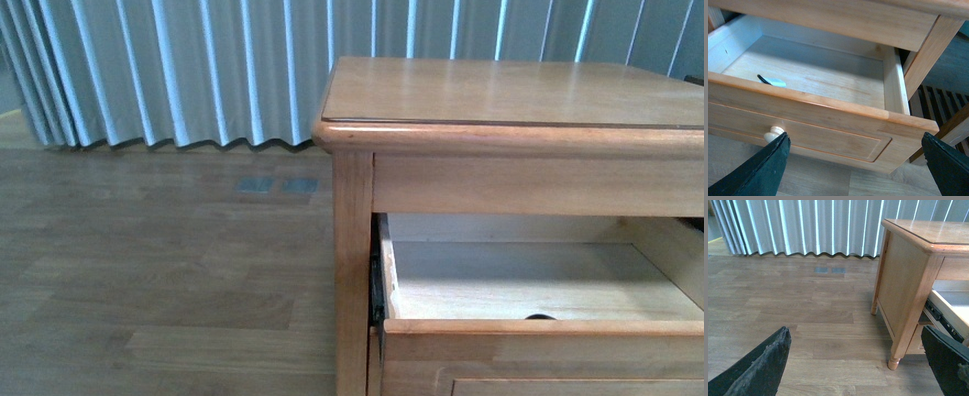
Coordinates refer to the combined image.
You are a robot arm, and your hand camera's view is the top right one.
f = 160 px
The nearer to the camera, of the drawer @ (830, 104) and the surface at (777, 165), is the surface at (777, 165).
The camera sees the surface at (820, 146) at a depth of 25 centimeters.
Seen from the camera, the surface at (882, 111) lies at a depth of 19 centimeters.
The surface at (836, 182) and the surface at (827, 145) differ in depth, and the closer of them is the surface at (827, 145).
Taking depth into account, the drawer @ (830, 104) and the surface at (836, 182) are 42 centimeters apart.
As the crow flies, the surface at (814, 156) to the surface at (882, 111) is 16 centimeters.
